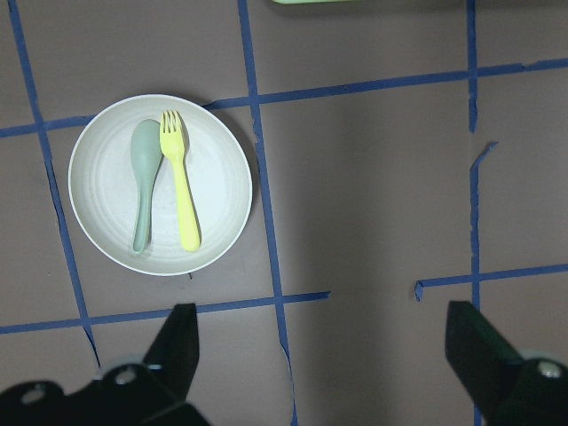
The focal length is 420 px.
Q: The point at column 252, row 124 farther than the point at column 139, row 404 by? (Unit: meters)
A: ~0.373 meters
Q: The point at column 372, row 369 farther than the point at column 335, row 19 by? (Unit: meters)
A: ~0.089 meters
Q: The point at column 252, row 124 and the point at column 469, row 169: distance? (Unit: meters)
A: ~0.251 meters
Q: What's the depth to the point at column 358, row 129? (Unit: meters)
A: ~0.461 meters
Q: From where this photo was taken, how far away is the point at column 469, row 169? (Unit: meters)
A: ~0.471 meters
